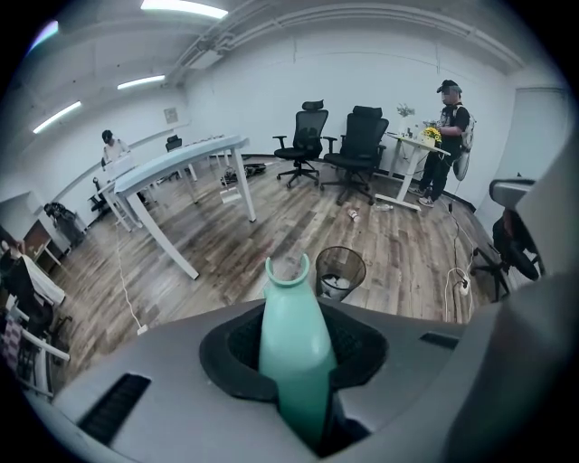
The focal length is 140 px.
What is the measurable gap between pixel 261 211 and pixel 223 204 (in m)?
0.558

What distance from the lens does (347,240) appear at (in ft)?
3.469

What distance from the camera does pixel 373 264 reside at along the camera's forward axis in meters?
0.873

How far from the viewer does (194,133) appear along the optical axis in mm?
3770

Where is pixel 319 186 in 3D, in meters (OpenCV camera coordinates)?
(0.404, -0.612, 1.794)

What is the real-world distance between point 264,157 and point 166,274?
10.680 feet

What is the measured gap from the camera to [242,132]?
10.196 feet

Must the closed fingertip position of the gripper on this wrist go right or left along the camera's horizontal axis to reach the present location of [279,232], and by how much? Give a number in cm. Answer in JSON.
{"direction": "left", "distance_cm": 10.3}

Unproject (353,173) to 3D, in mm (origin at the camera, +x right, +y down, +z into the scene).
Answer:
(746, -691, 1463)

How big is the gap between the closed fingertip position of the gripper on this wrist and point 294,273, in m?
0.794

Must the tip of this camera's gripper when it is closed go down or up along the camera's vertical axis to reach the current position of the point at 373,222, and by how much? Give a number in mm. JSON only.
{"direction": "up", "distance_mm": 135}

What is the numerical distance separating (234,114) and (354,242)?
4.180 m

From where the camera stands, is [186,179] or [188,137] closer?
[186,179]

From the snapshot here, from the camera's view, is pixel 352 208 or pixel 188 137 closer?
pixel 352 208

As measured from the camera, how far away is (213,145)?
668 mm

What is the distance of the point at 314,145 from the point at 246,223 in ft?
4.411

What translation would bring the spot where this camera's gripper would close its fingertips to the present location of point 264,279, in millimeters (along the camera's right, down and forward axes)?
(-173, 261, 737)

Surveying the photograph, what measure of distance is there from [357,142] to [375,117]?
0.413 meters

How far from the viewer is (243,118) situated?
2.817m

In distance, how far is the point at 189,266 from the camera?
77.6 cm

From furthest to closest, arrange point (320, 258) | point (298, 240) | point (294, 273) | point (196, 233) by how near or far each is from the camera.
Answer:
point (196, 233), point (298, 240), point (294, 273), point (320, 258)

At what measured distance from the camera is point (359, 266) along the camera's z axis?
2.071 ft

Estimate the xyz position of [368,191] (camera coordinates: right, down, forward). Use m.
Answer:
(1.053, -0.541, 1.653)

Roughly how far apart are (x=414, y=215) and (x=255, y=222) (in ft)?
5.849

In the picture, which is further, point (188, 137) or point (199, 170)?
point (188, 137)

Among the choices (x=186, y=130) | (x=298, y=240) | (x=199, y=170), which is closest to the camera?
(x=298, y=240)

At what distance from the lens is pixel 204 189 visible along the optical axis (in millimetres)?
2028
